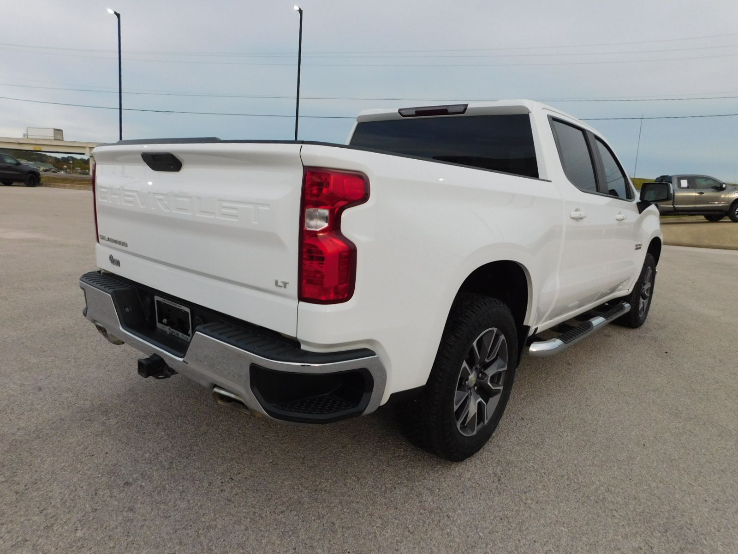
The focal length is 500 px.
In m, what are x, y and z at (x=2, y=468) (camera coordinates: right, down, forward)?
(-1.71, 0.90, 2.33)

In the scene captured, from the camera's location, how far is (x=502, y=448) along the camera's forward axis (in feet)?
9.07

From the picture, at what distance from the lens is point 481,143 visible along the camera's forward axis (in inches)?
131

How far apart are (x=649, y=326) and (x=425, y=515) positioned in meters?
4.46

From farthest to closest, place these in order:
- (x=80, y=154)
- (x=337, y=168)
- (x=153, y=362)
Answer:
(x=80, y=154), (x=153, y=362), (x=337, y=168)

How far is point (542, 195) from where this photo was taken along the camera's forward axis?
285cm

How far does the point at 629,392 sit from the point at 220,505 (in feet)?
9.67

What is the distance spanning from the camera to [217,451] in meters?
2.57

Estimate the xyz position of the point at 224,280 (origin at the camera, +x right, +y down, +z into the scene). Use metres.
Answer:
(-0.60, 0.02, 2.07)

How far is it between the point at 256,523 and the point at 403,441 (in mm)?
968

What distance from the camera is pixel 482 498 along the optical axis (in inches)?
91.4

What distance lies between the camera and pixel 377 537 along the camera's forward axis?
2.04m

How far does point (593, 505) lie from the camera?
7.54 feet

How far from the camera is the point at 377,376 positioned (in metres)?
1.93

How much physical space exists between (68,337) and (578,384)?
406cm

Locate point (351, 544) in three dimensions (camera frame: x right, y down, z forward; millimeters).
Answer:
(-69, 1067, 1994)

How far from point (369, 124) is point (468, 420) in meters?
2.52

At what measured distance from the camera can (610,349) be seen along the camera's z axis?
466 cm

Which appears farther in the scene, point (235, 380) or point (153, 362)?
point (153, 362)

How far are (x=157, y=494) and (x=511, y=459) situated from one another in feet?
5.76

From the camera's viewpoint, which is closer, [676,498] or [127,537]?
[127,537]

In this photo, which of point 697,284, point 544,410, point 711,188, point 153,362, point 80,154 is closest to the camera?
point 153,362

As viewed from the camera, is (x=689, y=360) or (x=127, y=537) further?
(x=689, y=360)
